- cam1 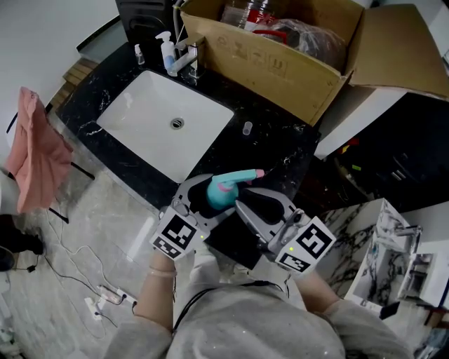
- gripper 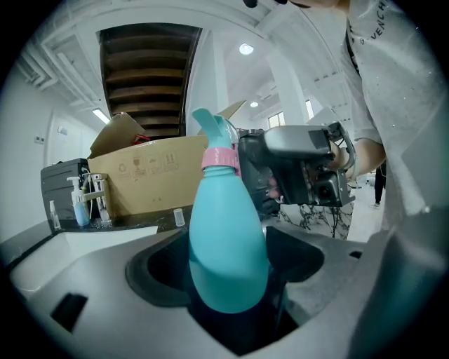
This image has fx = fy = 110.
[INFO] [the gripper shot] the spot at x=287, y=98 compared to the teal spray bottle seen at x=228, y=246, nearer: the teal spray bottle seen at x=228, y=246
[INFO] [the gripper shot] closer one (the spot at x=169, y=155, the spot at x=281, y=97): the spot at x=169, y=155
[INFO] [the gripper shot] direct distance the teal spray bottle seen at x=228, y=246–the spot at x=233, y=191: 4 cm
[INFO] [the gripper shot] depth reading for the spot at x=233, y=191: 7 cm
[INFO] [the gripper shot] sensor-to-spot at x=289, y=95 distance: 91 cm
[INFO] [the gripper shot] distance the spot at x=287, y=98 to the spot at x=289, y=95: 5 cm
